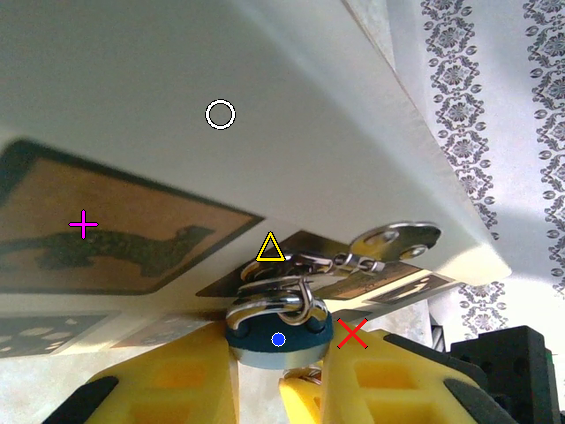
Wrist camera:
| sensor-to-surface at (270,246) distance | 72 millimetres |
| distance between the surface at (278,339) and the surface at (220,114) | 56 millimetres |
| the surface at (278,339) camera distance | 80 millimetres |
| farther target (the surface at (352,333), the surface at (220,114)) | the surface at (352,333) |
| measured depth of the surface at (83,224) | 52 millimetres |
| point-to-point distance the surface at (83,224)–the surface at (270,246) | 35 millimetres |
